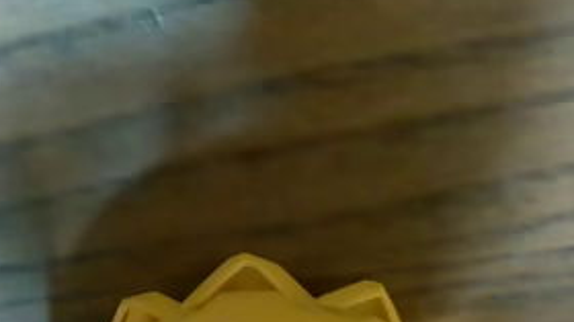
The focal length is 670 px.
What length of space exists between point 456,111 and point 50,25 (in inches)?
1.74

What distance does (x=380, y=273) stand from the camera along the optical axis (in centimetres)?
8.3

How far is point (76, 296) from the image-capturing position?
84 millimetres

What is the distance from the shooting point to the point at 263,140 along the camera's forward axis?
75mm

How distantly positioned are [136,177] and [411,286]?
0.04 meters

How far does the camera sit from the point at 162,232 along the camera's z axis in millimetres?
80

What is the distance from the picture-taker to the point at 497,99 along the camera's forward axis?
0.240 feet

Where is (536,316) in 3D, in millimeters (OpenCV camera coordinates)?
(32, 20, 86)

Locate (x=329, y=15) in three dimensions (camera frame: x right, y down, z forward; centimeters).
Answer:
(0.4, -1.5, 6.9)

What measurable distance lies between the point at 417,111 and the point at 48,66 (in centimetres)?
4.0

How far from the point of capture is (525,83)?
7.2 cm

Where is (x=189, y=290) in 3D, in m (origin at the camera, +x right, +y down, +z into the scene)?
(-0.013, 0.017, 0.084)

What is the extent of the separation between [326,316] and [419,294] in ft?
0.05

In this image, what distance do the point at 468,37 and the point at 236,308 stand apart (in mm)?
39

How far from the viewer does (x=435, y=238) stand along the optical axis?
3.18 inches

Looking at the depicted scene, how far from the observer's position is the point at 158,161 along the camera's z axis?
0.08 meters

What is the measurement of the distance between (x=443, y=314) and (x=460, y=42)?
3.6cm

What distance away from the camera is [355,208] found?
79mm
